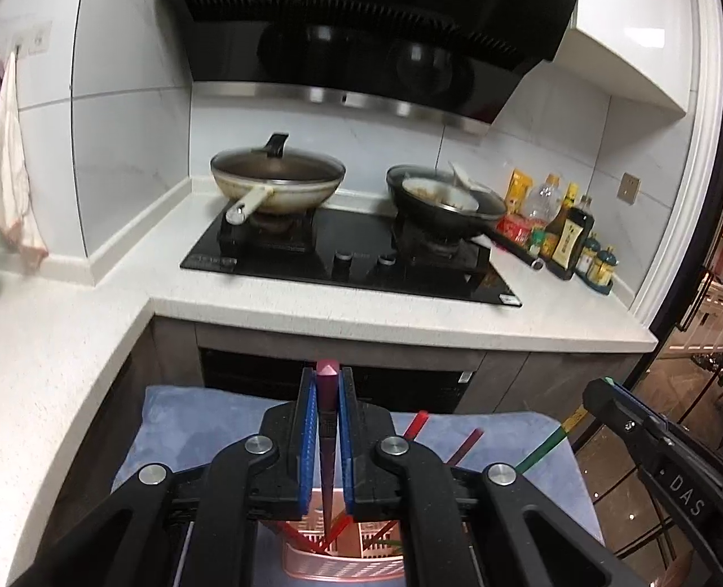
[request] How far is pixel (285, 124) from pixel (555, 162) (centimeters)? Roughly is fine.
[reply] 94 cm.
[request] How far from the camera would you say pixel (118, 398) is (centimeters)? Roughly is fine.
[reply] 43 cm.
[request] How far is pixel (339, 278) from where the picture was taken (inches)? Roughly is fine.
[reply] 28 in.
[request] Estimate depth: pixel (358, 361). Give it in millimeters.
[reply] 670 mm.
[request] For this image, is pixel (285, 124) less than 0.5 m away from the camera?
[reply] No.
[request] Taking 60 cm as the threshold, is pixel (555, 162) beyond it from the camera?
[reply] Yes.
